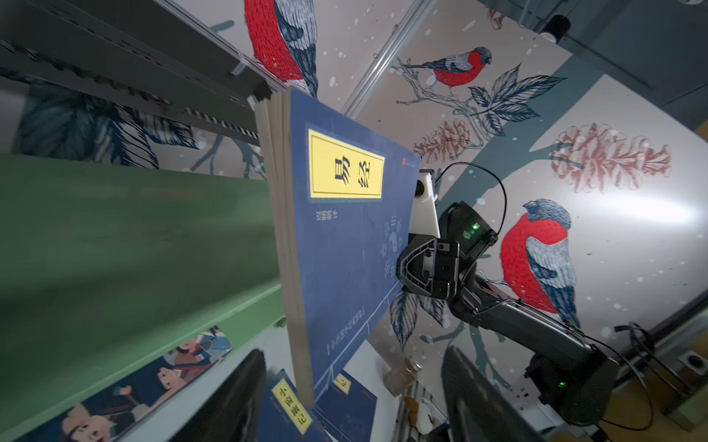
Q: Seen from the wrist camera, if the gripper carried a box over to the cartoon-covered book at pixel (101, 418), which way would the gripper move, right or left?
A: left
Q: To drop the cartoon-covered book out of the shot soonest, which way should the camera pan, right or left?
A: right
